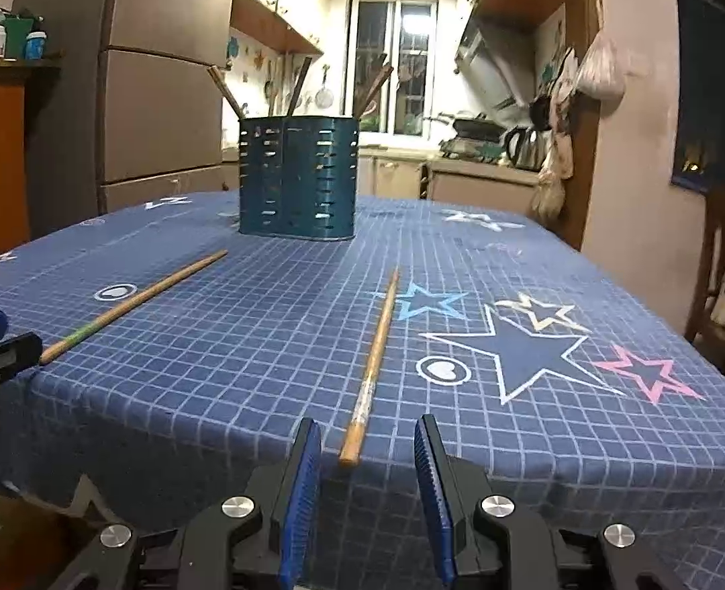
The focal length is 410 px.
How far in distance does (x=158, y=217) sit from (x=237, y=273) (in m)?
0.347

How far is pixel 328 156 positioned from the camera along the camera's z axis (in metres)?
0.430

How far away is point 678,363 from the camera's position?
21.9 cm

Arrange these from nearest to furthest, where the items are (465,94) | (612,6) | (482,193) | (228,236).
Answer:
1. (228,236)
2. (612,6)
3. (482,193)
4. (465,94)

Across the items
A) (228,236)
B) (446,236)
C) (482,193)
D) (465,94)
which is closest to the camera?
(228,236)

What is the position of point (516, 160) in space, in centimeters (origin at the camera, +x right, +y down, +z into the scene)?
(68.8, -60.9, 170.4)

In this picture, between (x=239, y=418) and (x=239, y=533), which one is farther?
(x=239, y=418)

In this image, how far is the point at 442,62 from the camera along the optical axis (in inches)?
124.33

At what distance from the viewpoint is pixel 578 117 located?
4.181ft

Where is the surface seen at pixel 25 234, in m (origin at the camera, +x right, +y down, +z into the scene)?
(-0.894, -0.176, 0.820)

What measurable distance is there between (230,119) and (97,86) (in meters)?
1.844

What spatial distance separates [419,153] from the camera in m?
3.059

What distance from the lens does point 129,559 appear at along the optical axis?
5.5cm

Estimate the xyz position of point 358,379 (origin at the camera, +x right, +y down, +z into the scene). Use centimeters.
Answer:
(-0.2, 4.0, 19.4)

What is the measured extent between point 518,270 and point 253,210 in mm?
306

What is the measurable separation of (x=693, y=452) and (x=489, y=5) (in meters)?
2.208

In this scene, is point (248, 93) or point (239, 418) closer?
point (239, 418)

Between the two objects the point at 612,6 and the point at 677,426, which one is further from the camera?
the point at 612,6

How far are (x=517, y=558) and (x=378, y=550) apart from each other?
0.377ft

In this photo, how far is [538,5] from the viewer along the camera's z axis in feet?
4.878

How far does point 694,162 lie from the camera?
120.8 cm

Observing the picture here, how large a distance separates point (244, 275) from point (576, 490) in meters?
0.287

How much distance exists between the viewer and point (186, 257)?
38.3cm
